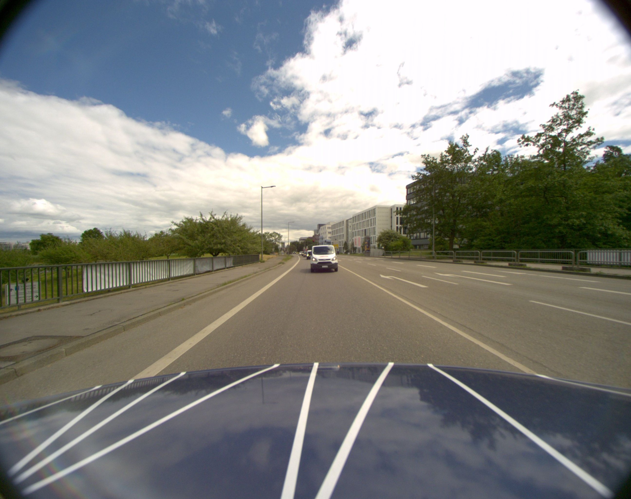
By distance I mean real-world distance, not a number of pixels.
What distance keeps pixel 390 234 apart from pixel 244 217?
1180 inches

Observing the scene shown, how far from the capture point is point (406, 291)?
28.2ft

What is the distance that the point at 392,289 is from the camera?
29.5 ft

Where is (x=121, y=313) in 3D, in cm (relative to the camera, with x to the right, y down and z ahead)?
(-503, 159, 570)

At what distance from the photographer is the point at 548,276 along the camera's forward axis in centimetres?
1127

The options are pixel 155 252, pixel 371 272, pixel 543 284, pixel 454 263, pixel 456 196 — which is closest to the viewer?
pixel 543 284

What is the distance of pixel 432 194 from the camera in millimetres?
30747

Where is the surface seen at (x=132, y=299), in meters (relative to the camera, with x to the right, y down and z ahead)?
(-6.16, 1.56, 7.39)

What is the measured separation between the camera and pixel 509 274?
40.7 feet

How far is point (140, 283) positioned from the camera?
8.62 metres

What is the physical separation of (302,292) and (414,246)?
171 ft

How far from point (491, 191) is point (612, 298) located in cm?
2257

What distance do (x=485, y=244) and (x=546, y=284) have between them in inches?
667

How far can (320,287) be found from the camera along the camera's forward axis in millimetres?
10055

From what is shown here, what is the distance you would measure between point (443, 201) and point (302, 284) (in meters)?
25.1

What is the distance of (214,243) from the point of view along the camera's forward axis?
76.4ft

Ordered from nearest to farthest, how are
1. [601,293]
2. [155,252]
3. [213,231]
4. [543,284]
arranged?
[601,293] < [543,284] < [213,231] < [155,252]

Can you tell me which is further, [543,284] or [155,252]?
[155,252]

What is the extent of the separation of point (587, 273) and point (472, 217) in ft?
78.8

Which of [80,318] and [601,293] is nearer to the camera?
[80,318]

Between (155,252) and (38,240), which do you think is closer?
(155,252)

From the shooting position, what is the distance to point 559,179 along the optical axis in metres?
18.0

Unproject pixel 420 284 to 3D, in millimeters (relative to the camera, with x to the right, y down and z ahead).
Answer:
(4614, 1468, 9866)
